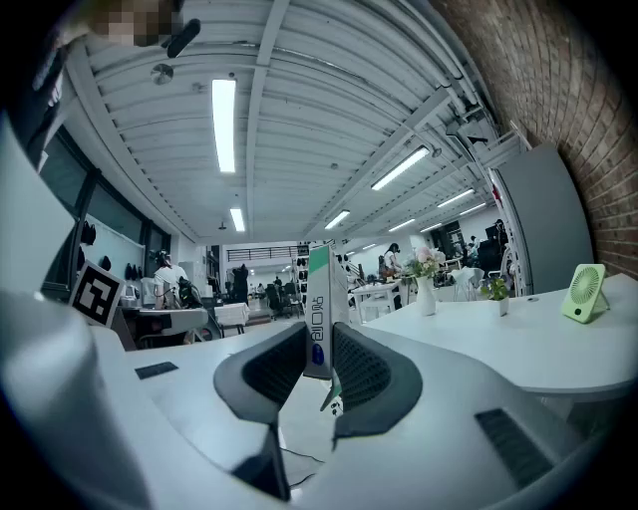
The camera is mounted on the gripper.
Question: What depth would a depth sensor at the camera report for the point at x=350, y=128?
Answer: 175cm

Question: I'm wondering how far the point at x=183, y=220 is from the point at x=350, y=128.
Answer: 436cm

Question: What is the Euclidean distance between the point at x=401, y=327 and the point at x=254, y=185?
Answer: 308cm

